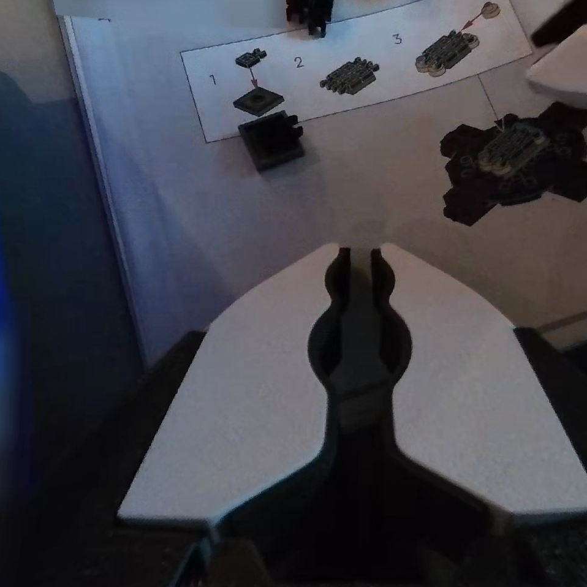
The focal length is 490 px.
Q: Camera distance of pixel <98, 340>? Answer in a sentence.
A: The distance between the lens and pixel <98, 340> is 0.146m.
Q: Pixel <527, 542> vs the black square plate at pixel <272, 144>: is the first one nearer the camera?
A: yes
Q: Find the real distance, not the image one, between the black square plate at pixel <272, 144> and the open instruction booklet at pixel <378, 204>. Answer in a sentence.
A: The direct distance between the black square plate at pixel <272, 144> and the open instruction booklet at pixel <378, 204> works out to 0.038m.
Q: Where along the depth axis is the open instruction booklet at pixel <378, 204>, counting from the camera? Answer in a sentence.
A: The estimated depth of the open instruction booklet at pixel <378, 204> from the camera is 0.151m.
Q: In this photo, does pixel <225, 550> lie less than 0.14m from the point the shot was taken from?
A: yes
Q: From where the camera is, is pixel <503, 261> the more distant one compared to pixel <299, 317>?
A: yes
